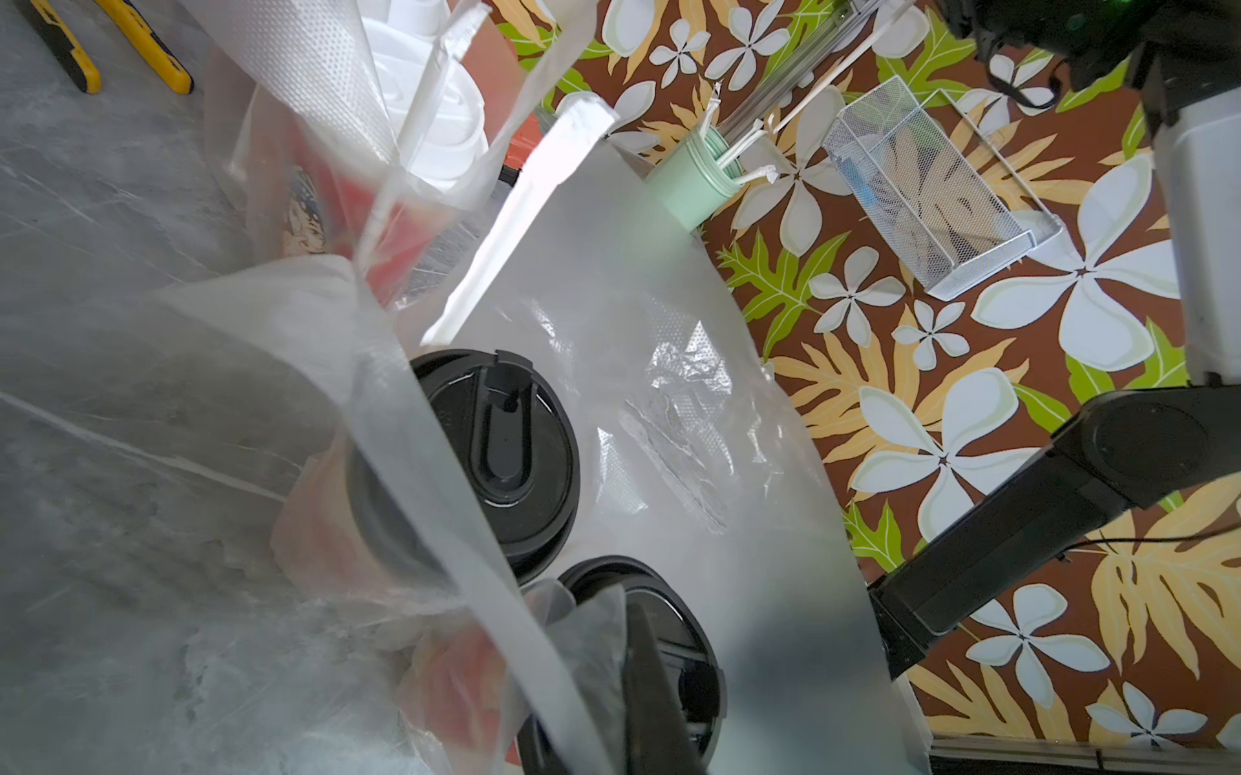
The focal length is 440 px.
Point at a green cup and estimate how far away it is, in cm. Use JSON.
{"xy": [687, 181], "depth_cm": 59.6}
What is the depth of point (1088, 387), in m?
0.54
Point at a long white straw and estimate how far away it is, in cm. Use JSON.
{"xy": [876, 33], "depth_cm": 69.1}
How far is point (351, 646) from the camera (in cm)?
25.1
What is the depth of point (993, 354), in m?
0.60
